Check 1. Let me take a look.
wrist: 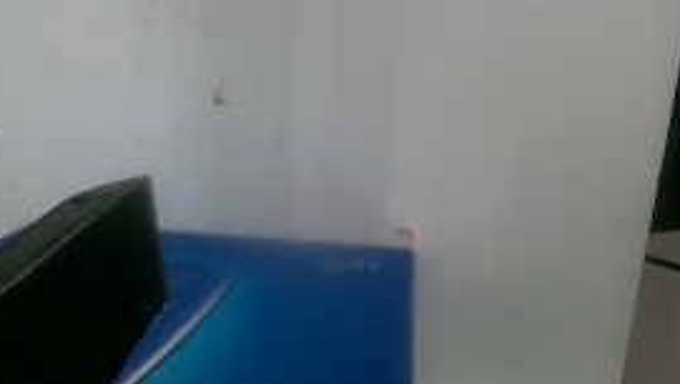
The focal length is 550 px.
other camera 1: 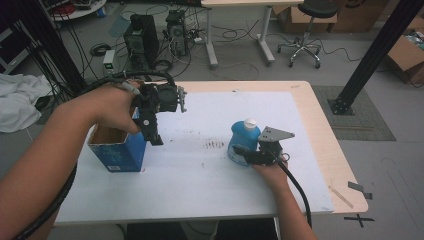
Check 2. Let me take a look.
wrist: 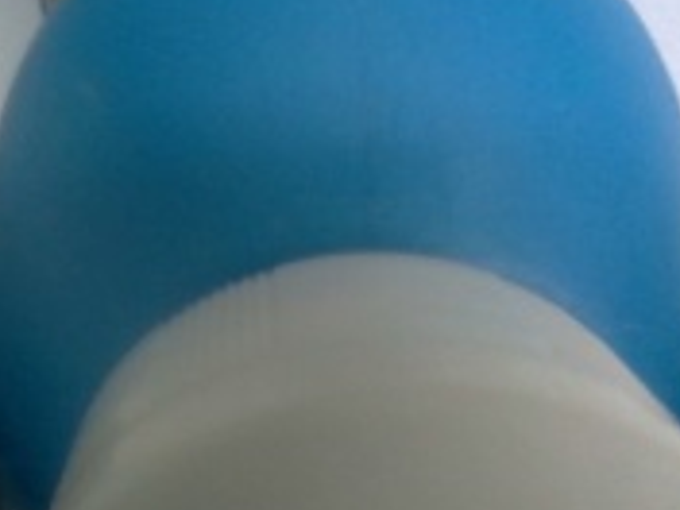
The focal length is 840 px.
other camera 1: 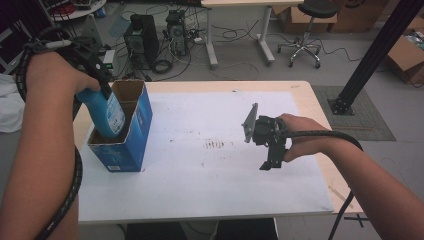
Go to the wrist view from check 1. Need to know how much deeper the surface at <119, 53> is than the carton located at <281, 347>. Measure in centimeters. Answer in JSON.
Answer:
{"value_cm": 8.8}
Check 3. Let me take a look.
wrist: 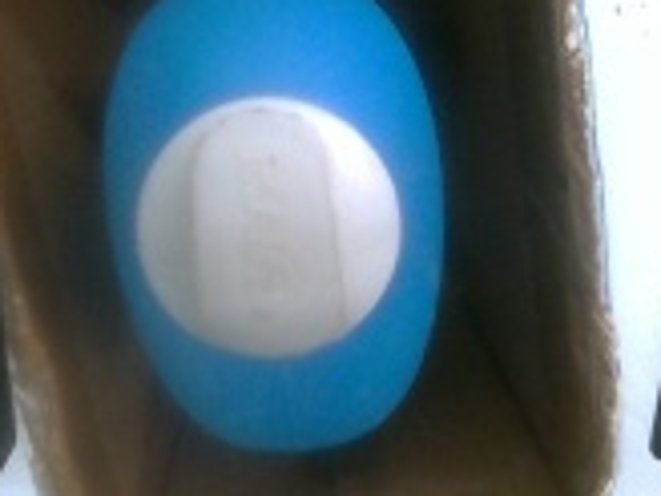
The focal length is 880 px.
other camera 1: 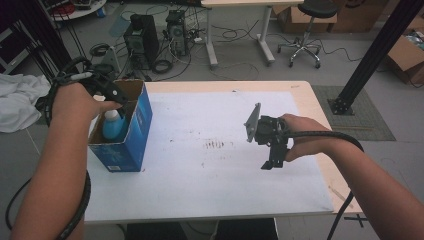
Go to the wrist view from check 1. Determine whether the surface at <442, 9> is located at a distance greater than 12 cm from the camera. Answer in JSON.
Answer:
{"value": true}
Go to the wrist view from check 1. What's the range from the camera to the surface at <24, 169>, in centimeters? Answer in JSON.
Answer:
{"value_cm": 35.1}
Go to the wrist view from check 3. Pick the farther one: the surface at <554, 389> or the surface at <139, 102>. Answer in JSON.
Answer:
{"value": "surface at <554, 389>"}
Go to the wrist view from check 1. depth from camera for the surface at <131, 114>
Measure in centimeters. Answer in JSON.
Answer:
{"value_cm": 33.0}
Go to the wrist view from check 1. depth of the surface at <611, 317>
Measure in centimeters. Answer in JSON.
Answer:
{"value_cm": 33.1}
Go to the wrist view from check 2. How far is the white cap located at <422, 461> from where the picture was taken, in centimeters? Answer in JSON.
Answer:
{"value_cm": 5.8}
